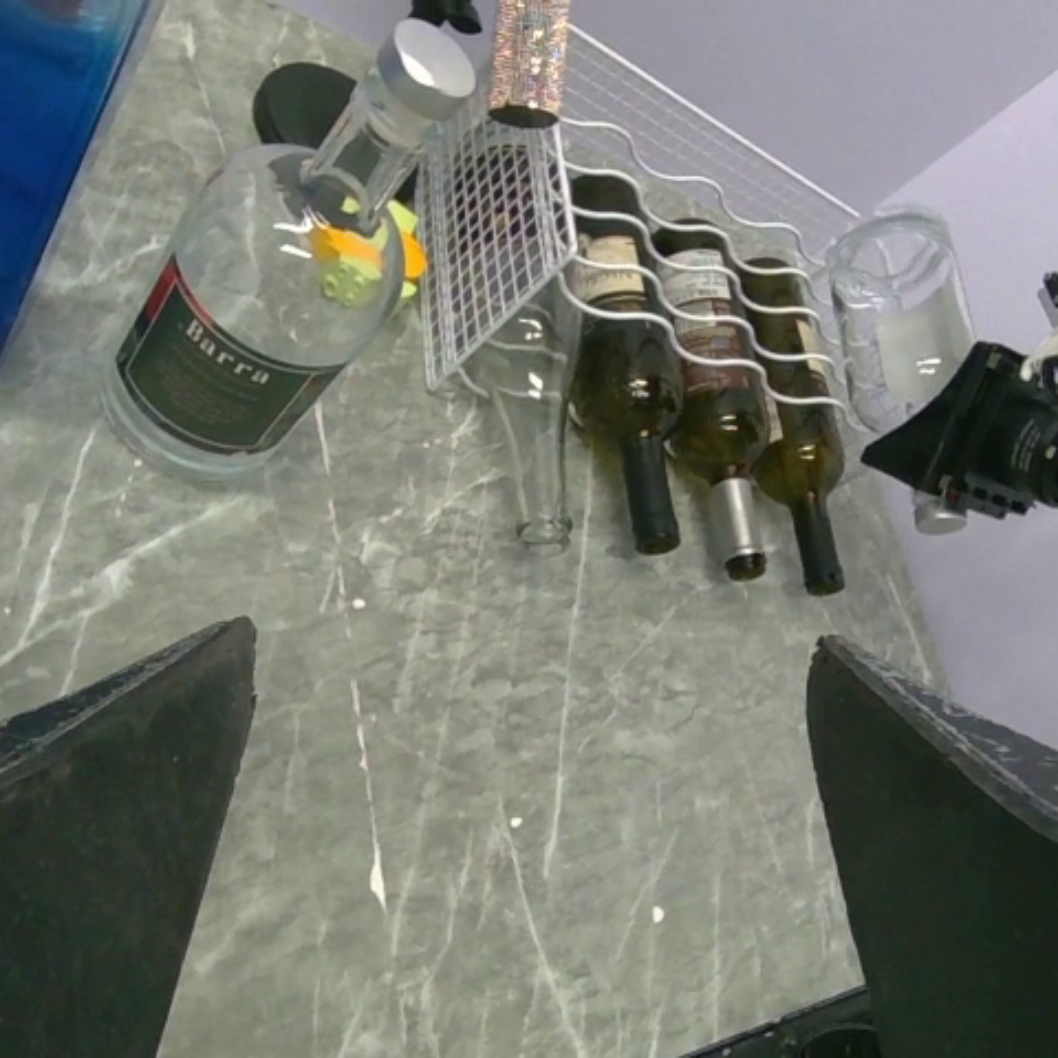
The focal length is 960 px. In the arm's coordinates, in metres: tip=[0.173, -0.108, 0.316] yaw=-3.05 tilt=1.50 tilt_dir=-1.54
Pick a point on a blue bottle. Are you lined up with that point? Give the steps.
Blue bottle: at (3, 78)
Spot straight below the gripper: (13, 938)
Error right in the picture ≈ -0.112 m
Error up in the picture ≈ 0.211 m
Picture right, in the arm's axes = (cos(yaw), sin(yaw)) = (cos(-3.05), sin(-3.05)) = (-0.996, -0.091)
Picture up, in the arm's axes = (-sin(yaw), cos(yaw)) = (0.091, -0.996)
Move = error right × picture right + error up × picture up = -0.112 × (-0.996, -0.091) + 0.211 × (0.091, -0.996) = (0.131, -0.200) m
Target = tip + move = (0.173, -0.108) + (0.131, -0.200) = (0.304, -0.308) m
Distance to move = √(0.131² + (-0.200)²) = 0.239 m
Lined up (within 0.02 m)? 0.239 ≥ 0.02, so no
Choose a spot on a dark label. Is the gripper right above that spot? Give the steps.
Dark label: at (230, 397)
Spot straight below the gripper: (13, 938)
Error right in the picture ≈ 0.003 m
Error up in the picture ≈ 0.209 m
Picture right, in the arm's axes = (cos(yaw), sin(yaw)) = (cos(-3.05), sin(-3.05)) = (-0.996, -0.091)
Picture up, in the arm's axes = (-sin(yaw), cos(yaw)) = (0.091, -0.996)
Move = error right × picture right + error up × picture up = 0.003 × (-0.996, -0.091) + 0.209 × (0.091, -0.996) = (0.016, -0.208) m
Target = tip + move = (0.173, -0.108) + (0.016, -0.208) = (0.189, -0.316) m
Distance to move = √(0.016² + (-0.208)²) = 0.209 m
Lined up (within 0.02 m)? 0.209 ≥ 0.02, so no
